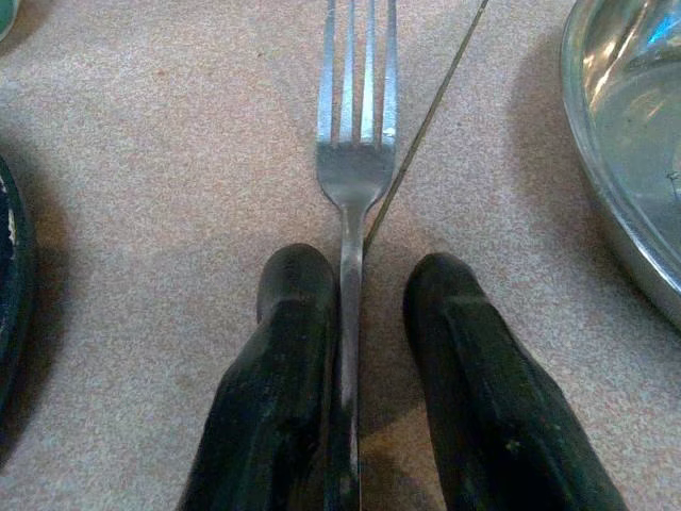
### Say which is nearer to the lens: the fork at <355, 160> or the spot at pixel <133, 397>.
The spot at pixel <133, 397>

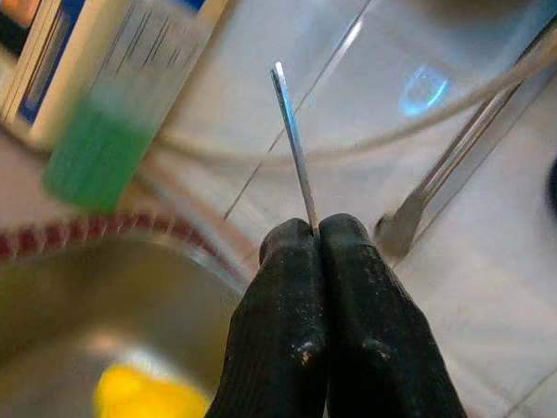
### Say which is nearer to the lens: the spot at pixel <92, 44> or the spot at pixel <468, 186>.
The spot at pixel <92, 44>

